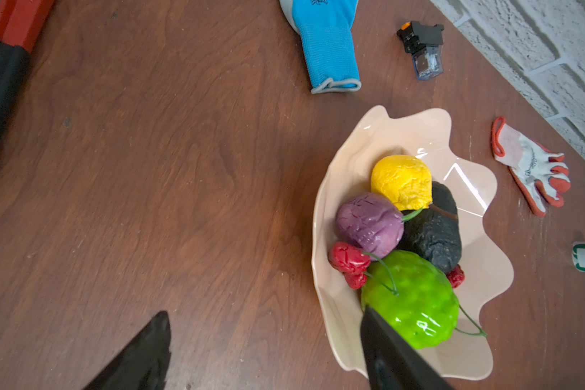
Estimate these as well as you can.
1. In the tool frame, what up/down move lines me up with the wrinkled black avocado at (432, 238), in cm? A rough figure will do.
Shift 7 cm down.
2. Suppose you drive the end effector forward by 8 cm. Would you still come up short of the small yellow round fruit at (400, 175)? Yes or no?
yes
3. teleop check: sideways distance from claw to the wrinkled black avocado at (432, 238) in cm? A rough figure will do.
About 17 cm to the right.
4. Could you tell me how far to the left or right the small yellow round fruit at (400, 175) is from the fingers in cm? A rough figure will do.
Maybe 13 cm to the right.
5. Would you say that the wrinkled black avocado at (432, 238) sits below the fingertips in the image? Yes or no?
No.
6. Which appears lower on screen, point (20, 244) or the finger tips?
The finger tips are lower in the image.
